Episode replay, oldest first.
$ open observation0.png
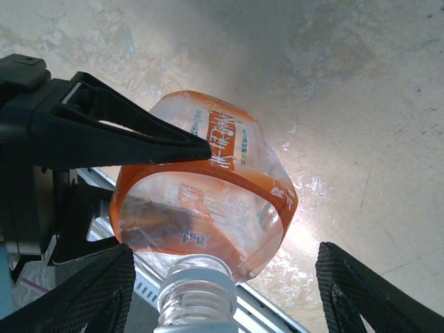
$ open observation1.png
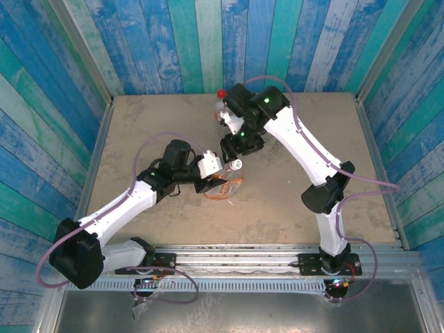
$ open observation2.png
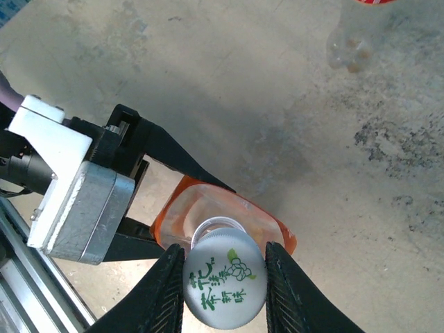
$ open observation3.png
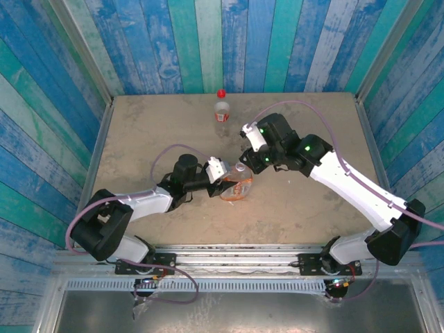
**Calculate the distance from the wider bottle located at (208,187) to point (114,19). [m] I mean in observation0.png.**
That's roughly 0.302 meters.

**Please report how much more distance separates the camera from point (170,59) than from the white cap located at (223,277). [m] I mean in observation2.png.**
by 0.322 meters

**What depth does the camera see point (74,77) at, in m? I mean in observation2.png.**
0.430 meters or so.

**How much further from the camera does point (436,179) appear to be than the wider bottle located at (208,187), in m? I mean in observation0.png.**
Around 0.144 meters, I think.

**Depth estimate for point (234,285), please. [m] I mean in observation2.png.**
0.087 meters or so.

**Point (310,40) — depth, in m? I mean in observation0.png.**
About 0.276 meters.

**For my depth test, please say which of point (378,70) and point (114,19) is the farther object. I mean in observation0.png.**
Point (114,19) lies farther out.

